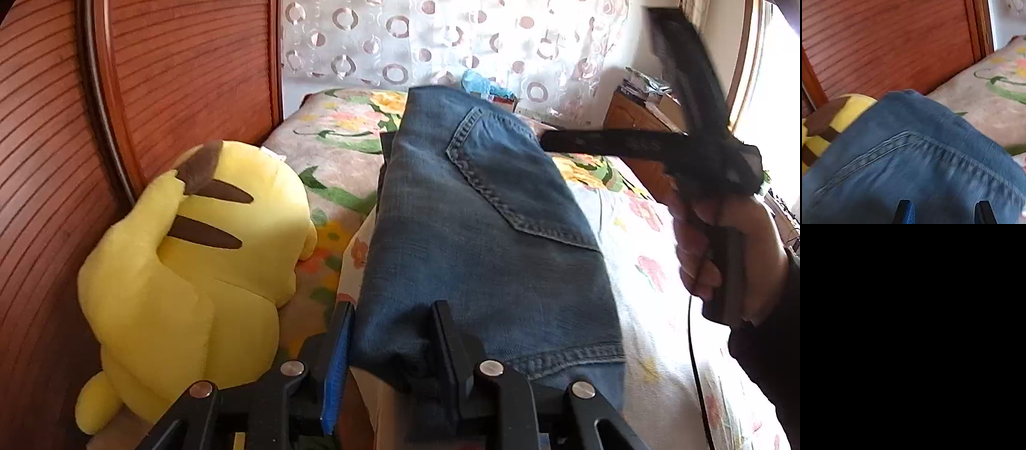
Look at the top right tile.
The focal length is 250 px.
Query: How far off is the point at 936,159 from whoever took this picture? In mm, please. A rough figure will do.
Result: around 123mm
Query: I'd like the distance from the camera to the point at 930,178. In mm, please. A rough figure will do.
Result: around 118mm
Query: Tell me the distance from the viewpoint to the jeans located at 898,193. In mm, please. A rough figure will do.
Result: around 117mm
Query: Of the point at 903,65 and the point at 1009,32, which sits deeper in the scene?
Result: the point at 1009,32
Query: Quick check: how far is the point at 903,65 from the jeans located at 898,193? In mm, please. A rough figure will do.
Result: around 671mm
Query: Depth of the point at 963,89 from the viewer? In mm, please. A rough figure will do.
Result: around 719mm
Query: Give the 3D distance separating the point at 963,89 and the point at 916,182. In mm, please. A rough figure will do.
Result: around 626mm
